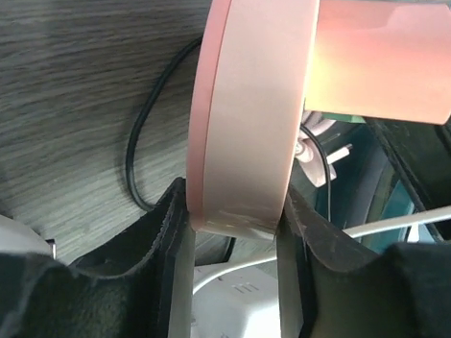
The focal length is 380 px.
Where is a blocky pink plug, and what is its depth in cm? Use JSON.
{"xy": [386, 60], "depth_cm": 10.8}
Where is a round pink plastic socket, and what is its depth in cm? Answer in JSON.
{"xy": [251, 80], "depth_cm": 9.4}
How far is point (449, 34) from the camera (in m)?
0.110
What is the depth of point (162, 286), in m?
0.082
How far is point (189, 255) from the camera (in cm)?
12.5
